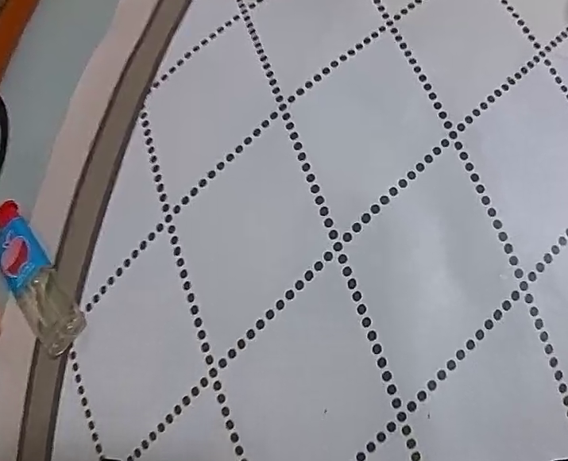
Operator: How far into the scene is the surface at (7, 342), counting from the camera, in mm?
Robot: 196
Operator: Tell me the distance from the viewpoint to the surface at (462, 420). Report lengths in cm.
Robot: 14.9
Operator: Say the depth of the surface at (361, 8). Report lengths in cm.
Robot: 21.1
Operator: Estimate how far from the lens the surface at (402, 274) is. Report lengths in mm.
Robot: 169
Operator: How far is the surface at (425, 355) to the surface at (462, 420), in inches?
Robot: 1.0
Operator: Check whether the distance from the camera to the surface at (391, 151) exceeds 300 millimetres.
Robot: no
